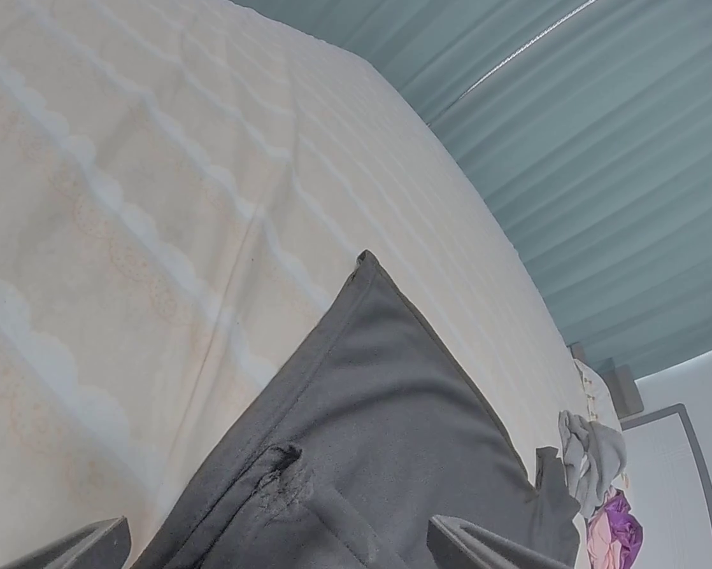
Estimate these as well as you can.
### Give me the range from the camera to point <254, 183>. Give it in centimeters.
That's 23.5 centimeters.

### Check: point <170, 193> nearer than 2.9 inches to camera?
No

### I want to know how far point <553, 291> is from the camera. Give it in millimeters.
Around 1644 millimeters.

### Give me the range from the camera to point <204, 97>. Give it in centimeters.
Close to 25.5 centimeters.

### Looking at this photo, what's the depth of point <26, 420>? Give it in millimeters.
Point <26, 420> sits about 69 millimeters away.

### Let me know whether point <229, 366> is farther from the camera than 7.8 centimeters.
Yes

